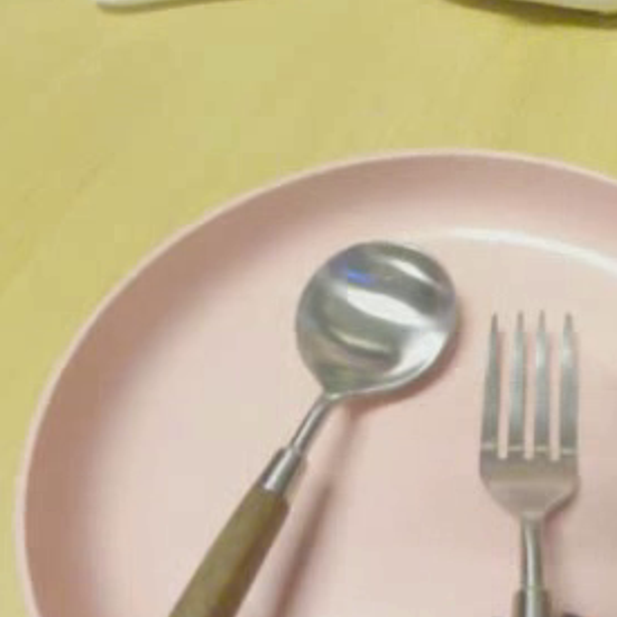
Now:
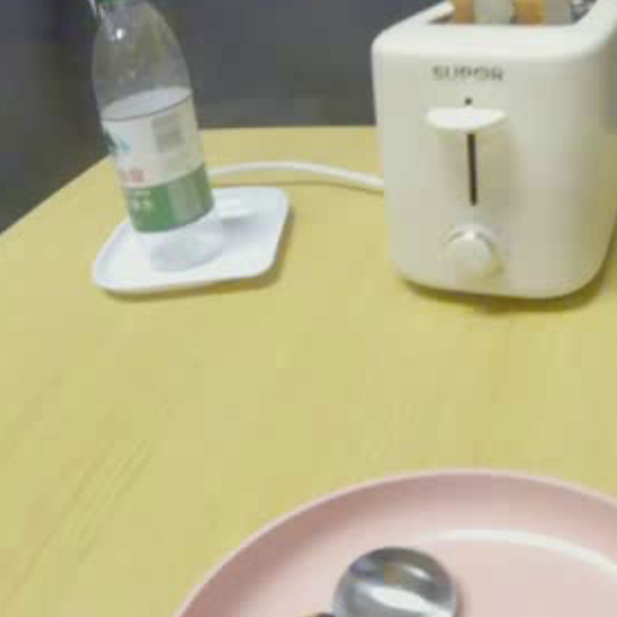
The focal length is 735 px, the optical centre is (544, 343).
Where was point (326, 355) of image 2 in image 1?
[336, 56]
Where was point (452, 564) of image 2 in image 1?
[455, 269]
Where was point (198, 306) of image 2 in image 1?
[199, 12]
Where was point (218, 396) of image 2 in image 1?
[205, 95]
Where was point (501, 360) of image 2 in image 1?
[539, 68]
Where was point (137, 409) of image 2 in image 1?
[111, 112]
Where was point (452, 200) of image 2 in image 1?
out of view
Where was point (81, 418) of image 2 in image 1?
[48, 127]
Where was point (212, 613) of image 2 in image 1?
[148, 308]
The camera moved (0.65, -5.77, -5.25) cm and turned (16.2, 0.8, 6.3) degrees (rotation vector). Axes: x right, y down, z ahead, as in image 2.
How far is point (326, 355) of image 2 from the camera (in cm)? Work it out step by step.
Match in image 1: (336, 56)
Lens distortion: too large to triangulate
Estimated depth: about 38.9 cm
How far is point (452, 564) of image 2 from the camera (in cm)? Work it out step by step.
Match in image 1: (455, 269)
Lens distortion: too large to triangulate
Estimated depth: about 27.2 cm
